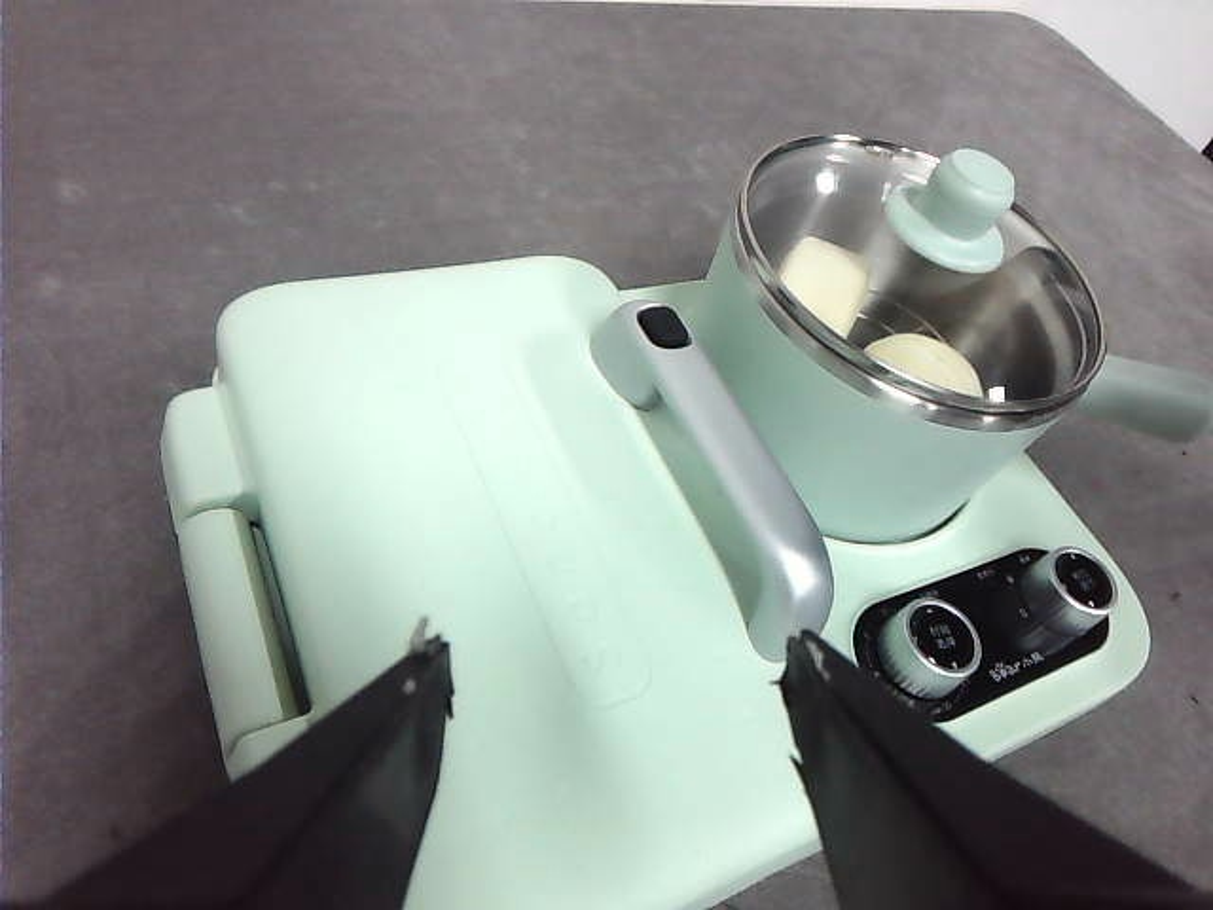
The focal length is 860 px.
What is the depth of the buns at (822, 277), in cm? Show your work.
Real size ≈ 3.5 cm
Edge pixels: (789, 256), (859, 302)
Size in the image = √((859 − 789)² + (302 − 256)²) = 84 px
Distance = focal length × real size / size in the image = 860 × 3.5 / 84 = 35.8 cm
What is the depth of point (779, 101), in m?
0.69
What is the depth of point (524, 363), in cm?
33.4
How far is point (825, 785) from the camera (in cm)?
10.4
